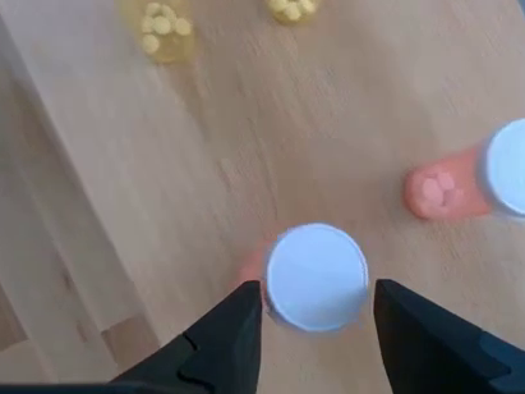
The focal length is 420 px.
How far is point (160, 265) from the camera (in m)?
0.157
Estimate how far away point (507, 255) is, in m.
0.174
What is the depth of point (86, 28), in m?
0.157
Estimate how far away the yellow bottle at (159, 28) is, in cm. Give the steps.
Physical size ≈ 2.4 cm
Edge pixels: (129, 28), (193, 28)
Size in pixels = 193 − 129 = 64 px
Distance from the camera = focal length × physical size ÷ size in pixels = 420 × 2.4 ÷ 64 = 15.8 cm
